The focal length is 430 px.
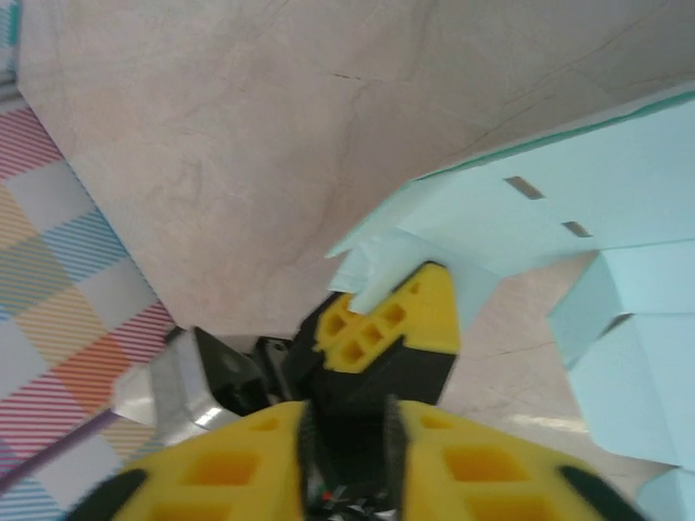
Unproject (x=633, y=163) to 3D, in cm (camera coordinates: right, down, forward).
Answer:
(8.3, -2.8, 12.1)

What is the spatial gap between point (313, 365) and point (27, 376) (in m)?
0.579

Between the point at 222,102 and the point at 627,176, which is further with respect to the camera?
the point at 222,102

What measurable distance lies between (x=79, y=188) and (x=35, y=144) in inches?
3.26

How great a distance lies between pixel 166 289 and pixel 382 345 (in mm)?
505

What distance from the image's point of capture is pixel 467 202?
157 millimetres

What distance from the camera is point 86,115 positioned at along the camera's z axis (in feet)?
1.580

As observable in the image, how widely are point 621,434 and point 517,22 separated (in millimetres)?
210

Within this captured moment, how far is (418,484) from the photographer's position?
64mm

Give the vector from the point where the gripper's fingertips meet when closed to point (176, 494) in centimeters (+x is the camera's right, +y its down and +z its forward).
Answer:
(-2.4, -0.3, -3.5)

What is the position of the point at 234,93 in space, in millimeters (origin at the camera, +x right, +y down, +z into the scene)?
(-78, -120, 304)

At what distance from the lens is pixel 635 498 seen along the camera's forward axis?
25.9 centimetres

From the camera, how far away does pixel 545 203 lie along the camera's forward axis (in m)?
0.152

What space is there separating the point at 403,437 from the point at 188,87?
0.336 meters

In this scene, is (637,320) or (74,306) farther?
(74,306)

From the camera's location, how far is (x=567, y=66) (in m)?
0.170

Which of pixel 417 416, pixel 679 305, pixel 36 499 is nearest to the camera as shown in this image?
pixel 417 416

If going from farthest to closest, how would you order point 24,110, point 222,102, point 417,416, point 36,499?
point 24,110, point 36,499, point 222,102, point 417,416

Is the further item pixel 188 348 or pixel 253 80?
pixel 253 80

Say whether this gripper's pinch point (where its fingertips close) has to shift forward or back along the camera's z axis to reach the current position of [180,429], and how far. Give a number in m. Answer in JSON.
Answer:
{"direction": "forward", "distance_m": 0.050}

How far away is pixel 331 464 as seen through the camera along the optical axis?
0.538ft

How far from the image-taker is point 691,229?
0.502 feet

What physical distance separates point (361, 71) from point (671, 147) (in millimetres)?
159

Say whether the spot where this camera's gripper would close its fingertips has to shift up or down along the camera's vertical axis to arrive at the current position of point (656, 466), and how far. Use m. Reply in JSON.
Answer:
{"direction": "down", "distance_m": 0.080}

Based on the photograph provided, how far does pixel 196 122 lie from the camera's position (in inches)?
13.85

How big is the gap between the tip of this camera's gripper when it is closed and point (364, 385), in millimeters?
82

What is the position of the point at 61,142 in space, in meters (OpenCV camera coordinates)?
(-0.385, -0.164, 0.579)
